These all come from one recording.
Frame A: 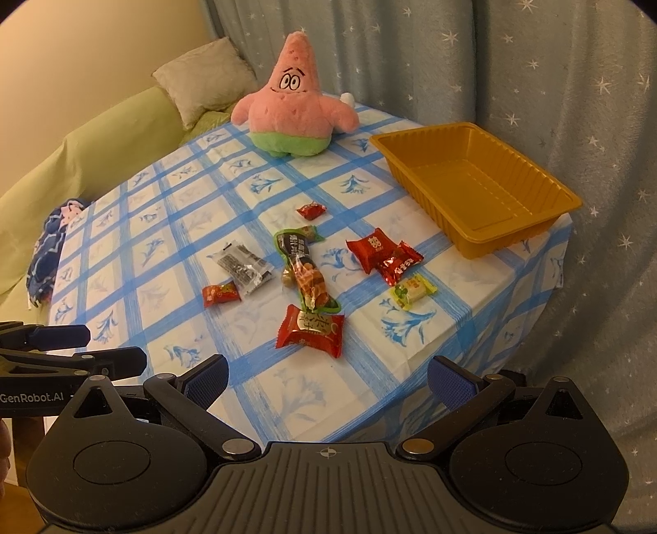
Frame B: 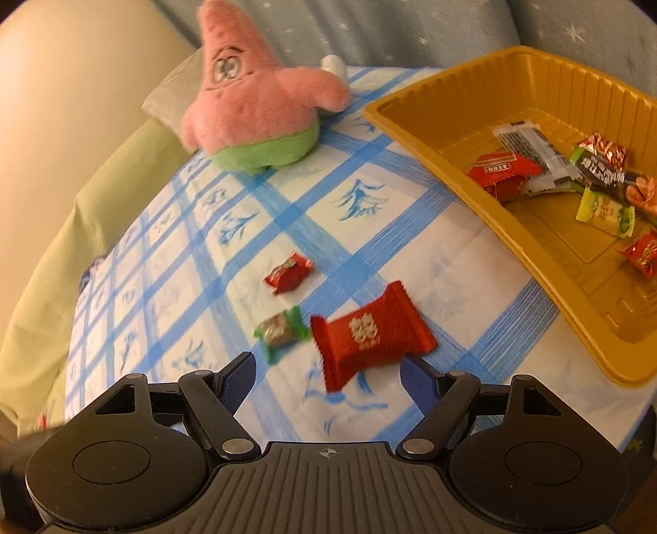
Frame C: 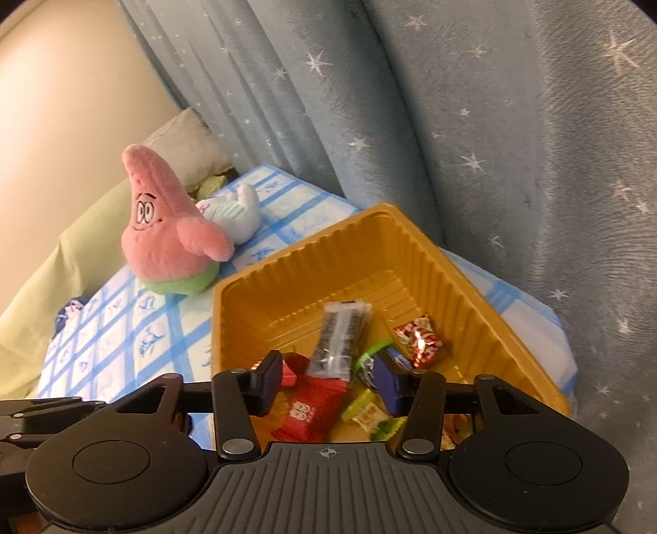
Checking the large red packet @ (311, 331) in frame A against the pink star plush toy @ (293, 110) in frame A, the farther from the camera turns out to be the pink star plush toy.
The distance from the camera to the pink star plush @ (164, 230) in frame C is 37.7 cm.
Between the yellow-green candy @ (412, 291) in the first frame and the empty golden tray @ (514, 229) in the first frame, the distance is 13.1 cm.
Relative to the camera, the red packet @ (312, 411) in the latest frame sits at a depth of 22.2 cm.
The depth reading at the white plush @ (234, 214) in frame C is 47.8 cm.
